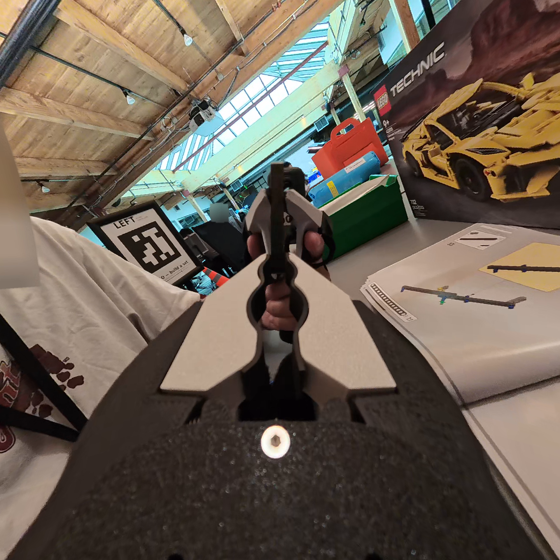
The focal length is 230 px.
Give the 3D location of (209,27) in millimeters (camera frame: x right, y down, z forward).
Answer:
(-1046, -3760, 3504)

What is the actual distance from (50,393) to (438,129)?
59.6 cm

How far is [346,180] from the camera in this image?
1195mm

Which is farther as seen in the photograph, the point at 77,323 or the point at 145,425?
the point at 77,323

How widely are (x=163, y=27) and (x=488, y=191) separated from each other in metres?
4.66

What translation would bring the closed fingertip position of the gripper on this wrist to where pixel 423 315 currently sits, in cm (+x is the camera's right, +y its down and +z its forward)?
(15.9, 5.4, 10.6)

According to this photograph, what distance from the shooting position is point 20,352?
0.25 meters

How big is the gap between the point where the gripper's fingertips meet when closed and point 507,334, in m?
0.19

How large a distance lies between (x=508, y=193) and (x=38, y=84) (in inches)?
183.50

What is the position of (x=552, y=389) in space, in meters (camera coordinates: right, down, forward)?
(0.180, 0.073, 0.155)

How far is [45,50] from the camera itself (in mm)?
2557

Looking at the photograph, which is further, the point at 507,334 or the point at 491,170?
the point at 491,170

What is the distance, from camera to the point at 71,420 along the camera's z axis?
0.26 m

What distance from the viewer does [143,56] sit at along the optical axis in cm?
319.8

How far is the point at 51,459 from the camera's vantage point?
0.25 metres

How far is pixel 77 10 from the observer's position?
2.32m

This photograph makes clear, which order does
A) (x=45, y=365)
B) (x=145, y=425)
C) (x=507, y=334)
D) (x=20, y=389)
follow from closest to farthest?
1. (x=145, y=425)
2. (x=507, y=334)
3. (x=20, y=389)
4. (x=45, y=365)

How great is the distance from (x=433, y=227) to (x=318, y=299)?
1.465 ft

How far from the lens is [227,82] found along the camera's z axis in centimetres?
438.1

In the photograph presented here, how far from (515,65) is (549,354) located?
0.27 meters

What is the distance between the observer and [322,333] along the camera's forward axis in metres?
0.08

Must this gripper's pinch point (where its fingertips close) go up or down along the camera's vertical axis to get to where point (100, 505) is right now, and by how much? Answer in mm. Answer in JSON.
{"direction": "down", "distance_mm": 55}

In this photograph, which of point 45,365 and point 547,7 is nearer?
point 547,7

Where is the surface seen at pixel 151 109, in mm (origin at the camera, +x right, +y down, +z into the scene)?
(-2361, -3139, 4327)

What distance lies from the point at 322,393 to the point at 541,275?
290mm

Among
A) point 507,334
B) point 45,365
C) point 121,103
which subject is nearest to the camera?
point 507,334

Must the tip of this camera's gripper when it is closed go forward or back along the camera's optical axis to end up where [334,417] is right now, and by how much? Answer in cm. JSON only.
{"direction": "back", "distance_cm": 9.5}
